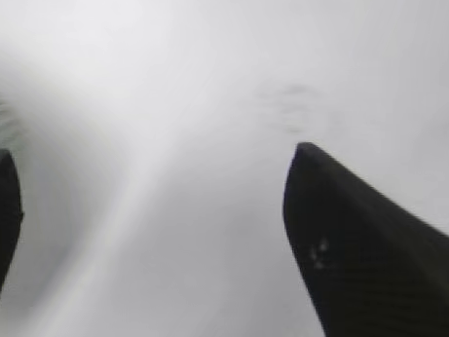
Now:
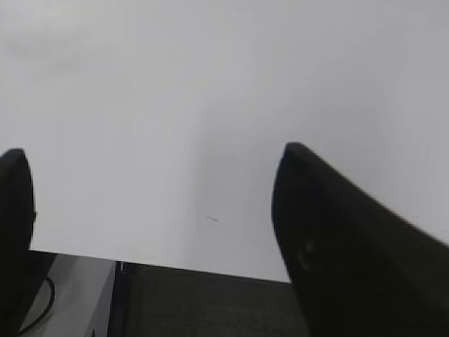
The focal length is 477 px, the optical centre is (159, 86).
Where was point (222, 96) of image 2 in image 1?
out of view
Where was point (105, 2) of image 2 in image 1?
[253, 320]
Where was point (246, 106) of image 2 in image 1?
out of view
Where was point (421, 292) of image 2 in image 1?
on the gripper
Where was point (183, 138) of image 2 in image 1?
out of view
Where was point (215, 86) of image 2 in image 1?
out of view
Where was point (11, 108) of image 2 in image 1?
out of view
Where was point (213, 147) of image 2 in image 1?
out of view
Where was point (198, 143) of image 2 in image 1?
out of view
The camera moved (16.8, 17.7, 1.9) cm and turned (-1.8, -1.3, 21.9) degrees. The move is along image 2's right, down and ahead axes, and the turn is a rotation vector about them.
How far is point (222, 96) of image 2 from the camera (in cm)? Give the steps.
In image 1: out of view, so can't triangulate
Estimated depth ≈ 32.8 cm
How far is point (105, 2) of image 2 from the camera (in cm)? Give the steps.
In image 1: (253, 320)
Lens distortion: small
Without the rotation = (253, 320) rotated by (1.8, 1.3, -21.9) degrees = (340, 250)
Shift in y = 250 − 2 = 248 px
Pixels from centre = 250 − 86 = 164 px
Depth = (focal length × move down − pixels from centre × move ahead) / shift = (477 × 17.7 − 164 × 1.9) / 248 = (8442.9 − 311.6) / 248 = 8131.3 / 248 = 32.8 cm
